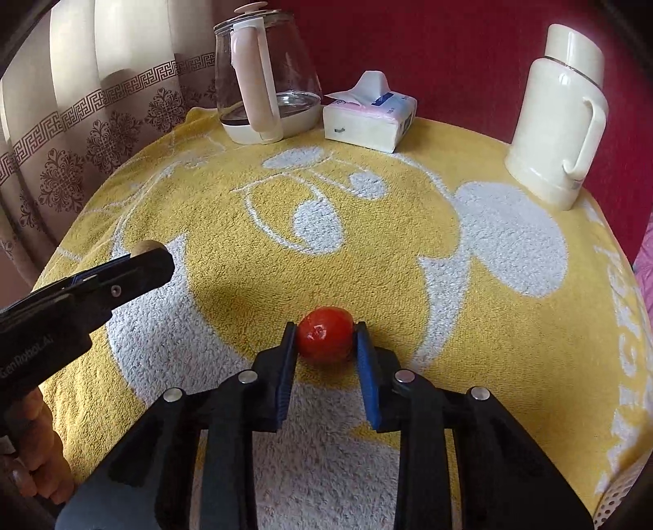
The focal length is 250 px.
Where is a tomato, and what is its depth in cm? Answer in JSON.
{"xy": [325, 334], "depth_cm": 10.8}
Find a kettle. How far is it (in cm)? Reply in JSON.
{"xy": [268, 92], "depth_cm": 21.4}
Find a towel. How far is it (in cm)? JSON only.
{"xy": [515, 297], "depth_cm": 13.9}
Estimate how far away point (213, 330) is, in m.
0.14
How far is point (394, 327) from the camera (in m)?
0.14
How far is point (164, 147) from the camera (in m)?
0.31
